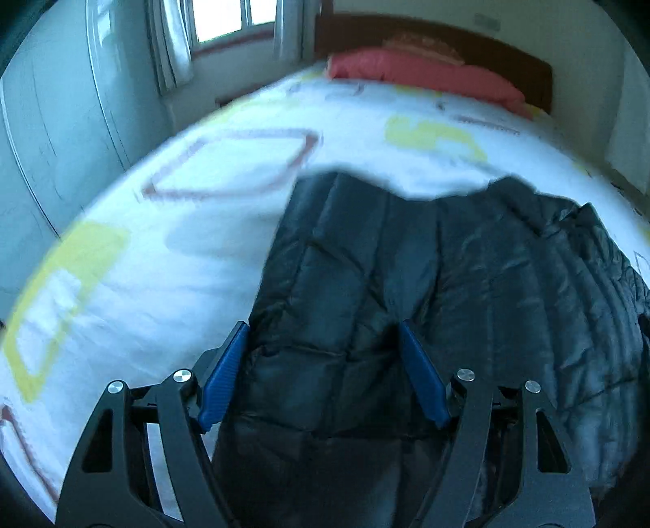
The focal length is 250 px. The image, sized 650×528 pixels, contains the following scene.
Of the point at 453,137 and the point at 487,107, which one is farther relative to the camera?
the point at 487,107

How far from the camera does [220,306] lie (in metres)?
0.16

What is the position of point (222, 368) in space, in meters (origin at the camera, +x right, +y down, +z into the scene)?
(-0.038, 0.038, 0.082)

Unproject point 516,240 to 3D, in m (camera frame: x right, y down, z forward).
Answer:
(0.156, -0.020, 0.164)

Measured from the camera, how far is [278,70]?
1208mm

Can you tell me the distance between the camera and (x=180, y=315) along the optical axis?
0.15 meters

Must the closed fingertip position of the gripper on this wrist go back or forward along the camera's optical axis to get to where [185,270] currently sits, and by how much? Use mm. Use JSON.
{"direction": "forward", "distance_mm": 49}

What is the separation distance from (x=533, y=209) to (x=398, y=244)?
16.4cm

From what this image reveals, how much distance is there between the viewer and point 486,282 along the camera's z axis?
14.3cm

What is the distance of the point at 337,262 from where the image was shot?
0.445 feet

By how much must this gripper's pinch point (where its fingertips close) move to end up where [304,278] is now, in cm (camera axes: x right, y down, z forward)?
(-1.1, -2.8, -0.2)

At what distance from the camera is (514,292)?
133mm

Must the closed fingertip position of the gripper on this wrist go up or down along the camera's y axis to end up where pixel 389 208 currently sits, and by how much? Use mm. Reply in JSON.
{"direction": "up", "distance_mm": 74}

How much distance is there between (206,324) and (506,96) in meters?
1.18

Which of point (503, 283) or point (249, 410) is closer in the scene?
point (249, 410)

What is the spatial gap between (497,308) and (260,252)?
17.3 cm

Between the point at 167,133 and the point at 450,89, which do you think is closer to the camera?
the point at 450,89

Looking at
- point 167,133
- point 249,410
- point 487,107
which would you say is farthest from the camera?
point 167,133

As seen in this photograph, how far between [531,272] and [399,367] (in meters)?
0.13

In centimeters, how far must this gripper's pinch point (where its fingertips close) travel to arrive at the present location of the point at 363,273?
3.7

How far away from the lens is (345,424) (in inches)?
3.76

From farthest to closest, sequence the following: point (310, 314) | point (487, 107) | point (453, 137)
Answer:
1. point (487, 107)
2. point (453, 137)
3. point (310, 314)

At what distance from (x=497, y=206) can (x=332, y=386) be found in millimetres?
211

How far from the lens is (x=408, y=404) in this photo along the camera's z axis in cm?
10.1

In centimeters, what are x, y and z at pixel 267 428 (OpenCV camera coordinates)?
(-2.5, 7.1, 9.2)

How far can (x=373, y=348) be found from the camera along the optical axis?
0.12m

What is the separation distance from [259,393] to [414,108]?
640 mm
